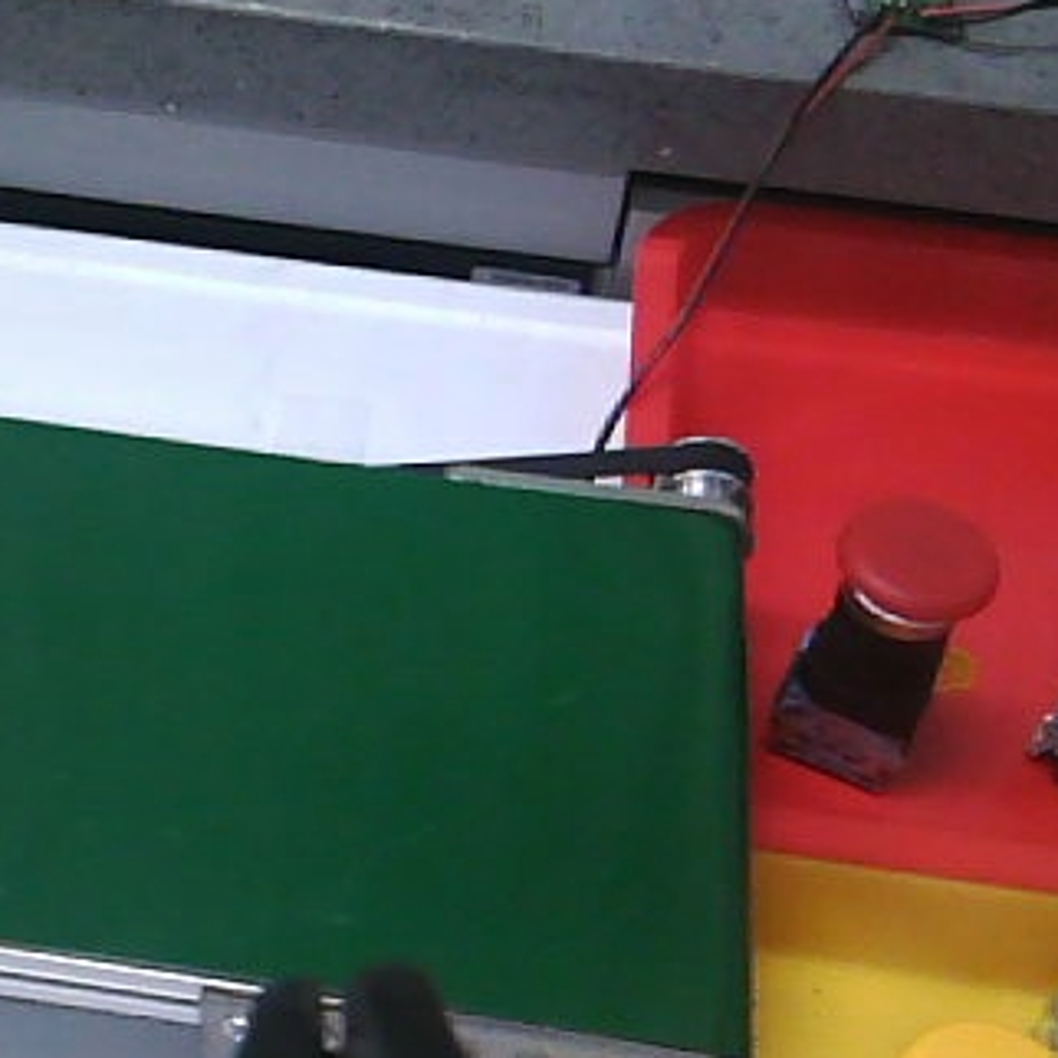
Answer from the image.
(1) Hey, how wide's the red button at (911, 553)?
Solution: Around 1.5 in, I'd say.
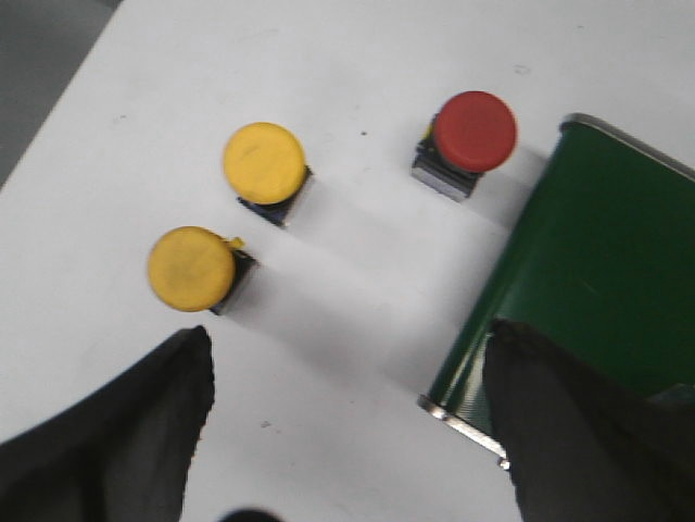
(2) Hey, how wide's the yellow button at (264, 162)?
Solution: Around 1.4 in, I'd say.
